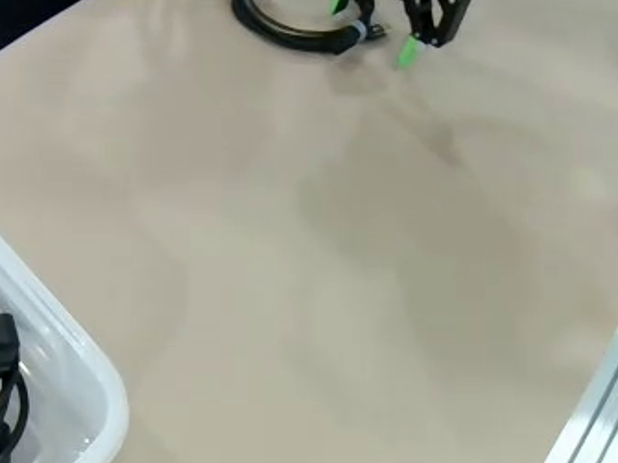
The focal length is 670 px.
which one is more distant the point at <476, 198> or the brown table near <334, 297>
The point at <476, 198>.
which one is more distant the point at <63, 224> or the point at <249, 28>
The point at <249, 28>.
which one is more distant the point at <465, 115> or the point at <174, 296>
The point at <465, 115>.
which one is more distant the point at <174, 35> or the point at <438, 454>
The point at <174, 35>.
How far does the brown table near <334, 297> sit from the point at <174, 296>? I need it in centimetres.
12.2 centimetres.
